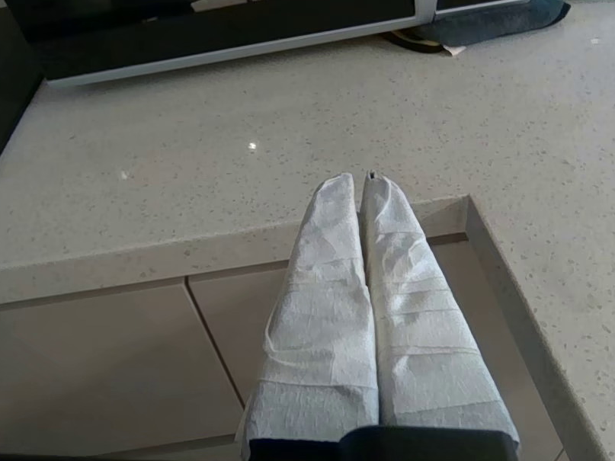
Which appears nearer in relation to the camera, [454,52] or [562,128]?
[562,128]

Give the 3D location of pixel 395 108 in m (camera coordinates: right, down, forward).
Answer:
(0.078, -0.108, 0.434)

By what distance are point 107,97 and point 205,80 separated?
4.16 inches

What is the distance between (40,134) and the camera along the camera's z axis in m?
0.485

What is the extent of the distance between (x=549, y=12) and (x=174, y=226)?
0.426m

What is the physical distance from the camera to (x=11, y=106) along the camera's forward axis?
1.721 ft

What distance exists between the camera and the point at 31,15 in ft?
1.380

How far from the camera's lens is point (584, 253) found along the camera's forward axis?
30.5 cm

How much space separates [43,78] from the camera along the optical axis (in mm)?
572

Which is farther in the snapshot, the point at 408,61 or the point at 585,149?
the point at 408,61

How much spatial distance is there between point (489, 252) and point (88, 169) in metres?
0.338

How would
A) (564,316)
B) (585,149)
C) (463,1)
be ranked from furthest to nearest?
(463,1), (585,149), (564,316)

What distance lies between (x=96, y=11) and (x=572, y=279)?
1.411 ft

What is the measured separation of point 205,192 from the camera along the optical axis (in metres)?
0.388

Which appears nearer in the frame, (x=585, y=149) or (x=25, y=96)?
(x=585, y=149)

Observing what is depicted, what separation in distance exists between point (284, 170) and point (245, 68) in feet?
0.583

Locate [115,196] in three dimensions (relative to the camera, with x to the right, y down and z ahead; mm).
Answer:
(-157, -28, 400)

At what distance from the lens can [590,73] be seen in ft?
1.411

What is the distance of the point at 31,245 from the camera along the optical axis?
373 millimetres

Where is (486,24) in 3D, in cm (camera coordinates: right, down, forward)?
(17.9, -20.6, 48.4)

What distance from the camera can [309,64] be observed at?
0.508m

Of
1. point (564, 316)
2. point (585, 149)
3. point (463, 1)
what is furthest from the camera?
point (463, 1)

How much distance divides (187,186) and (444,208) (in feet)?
0.661
